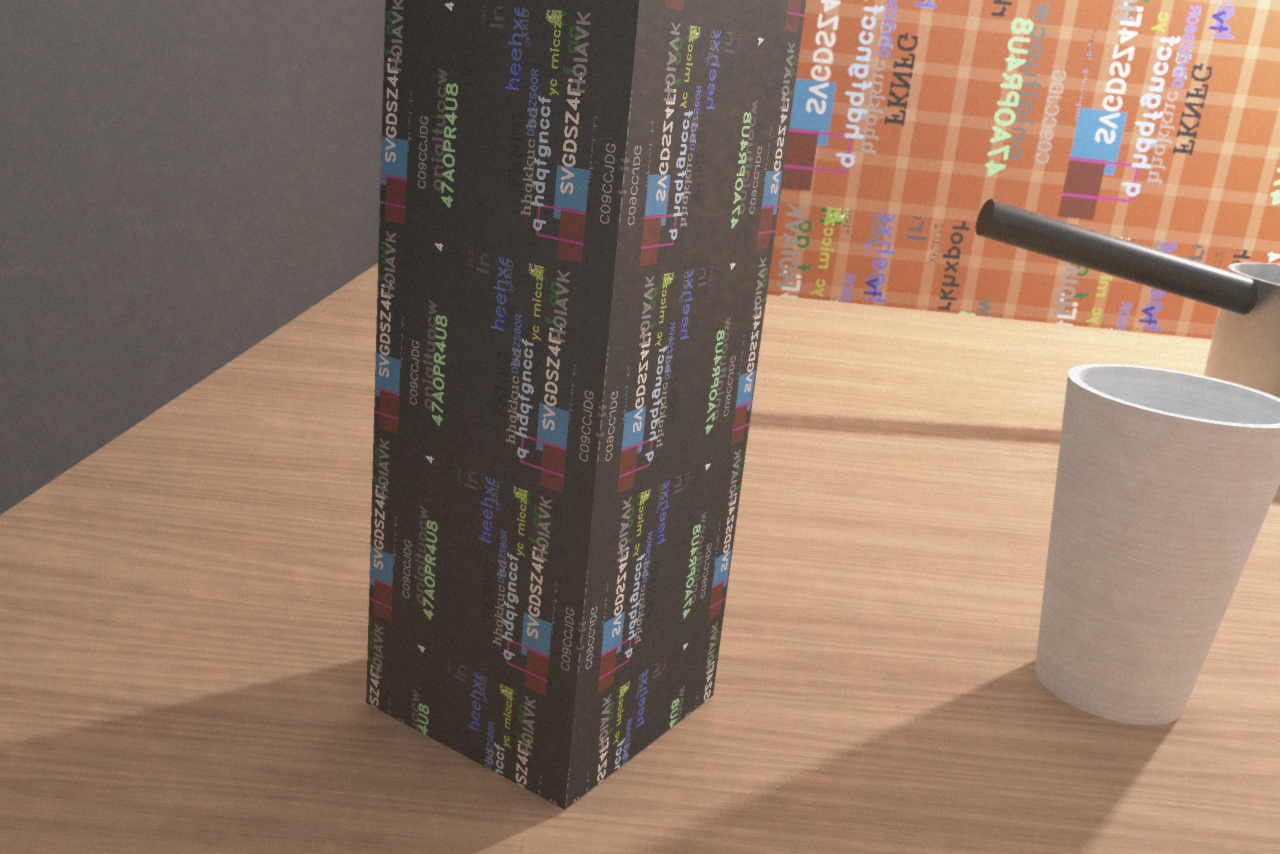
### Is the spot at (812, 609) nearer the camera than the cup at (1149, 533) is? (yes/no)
No

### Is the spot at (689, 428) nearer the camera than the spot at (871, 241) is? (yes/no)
Yes

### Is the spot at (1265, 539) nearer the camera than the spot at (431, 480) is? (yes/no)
No

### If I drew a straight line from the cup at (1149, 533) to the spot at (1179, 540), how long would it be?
~0.8 cm

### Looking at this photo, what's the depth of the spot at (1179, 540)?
Somewhere near 31.9 cm.

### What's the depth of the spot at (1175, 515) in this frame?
Around 31.7 cm.

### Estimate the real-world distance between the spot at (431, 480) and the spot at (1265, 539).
Around 41.3 cm.

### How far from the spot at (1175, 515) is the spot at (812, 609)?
Best guess: 12.8 cm.

